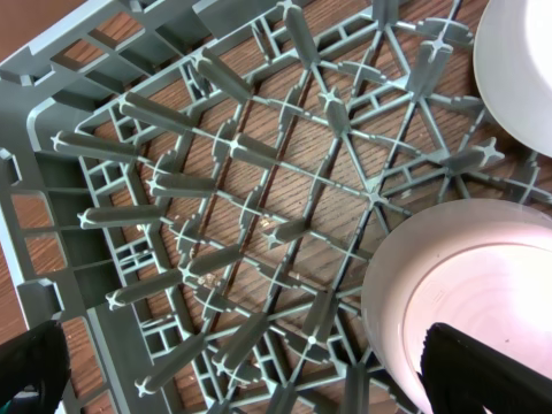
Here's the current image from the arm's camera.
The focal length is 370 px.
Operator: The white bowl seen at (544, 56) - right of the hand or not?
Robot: Yes.
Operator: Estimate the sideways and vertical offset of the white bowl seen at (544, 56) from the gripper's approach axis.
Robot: 12.8 cm right; 6.3 cm up.
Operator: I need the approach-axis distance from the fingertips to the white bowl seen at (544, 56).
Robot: 9.9 cm.
